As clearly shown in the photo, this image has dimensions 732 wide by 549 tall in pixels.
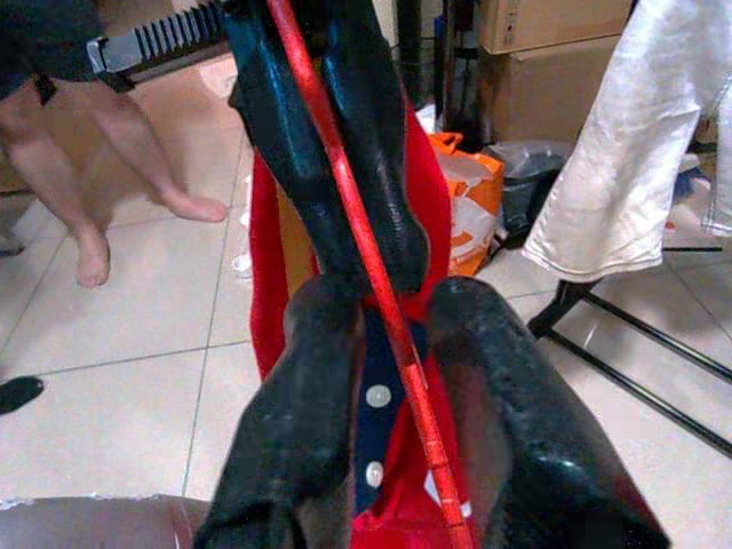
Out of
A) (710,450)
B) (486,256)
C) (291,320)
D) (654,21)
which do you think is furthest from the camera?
(486,256)

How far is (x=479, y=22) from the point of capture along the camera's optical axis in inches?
38.36

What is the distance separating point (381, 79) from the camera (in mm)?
110

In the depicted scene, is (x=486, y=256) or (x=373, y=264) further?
(x=486, y=256)

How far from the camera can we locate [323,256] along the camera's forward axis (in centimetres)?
10.9

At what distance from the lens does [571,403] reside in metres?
0.062

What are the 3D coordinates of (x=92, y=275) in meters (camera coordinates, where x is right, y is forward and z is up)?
(-0.748, 1.266, -0.008)

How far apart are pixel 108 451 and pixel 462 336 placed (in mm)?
1030

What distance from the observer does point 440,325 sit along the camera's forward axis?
88mm

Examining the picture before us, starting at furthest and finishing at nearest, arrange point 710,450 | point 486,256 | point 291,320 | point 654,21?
point 486,256 > point 710,450 > point 654,21 > point 291,320

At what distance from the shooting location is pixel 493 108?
1.090 meters

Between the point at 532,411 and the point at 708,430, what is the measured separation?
2.990 ft

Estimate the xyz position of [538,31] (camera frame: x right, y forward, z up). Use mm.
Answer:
(373, 958, 510)

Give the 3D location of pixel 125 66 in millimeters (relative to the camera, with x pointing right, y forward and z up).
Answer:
(-68, 131, 59)

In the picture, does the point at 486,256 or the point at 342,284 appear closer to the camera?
the point at 342,284

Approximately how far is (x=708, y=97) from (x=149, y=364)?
43.35 inches

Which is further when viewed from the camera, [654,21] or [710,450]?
[710,450]

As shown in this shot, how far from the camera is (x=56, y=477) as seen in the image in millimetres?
879

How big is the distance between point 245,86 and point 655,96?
587 mm

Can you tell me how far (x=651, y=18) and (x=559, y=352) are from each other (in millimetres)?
587

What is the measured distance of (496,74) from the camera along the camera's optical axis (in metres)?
1.031

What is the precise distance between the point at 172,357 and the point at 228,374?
16.4cm

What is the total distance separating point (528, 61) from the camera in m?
0.960
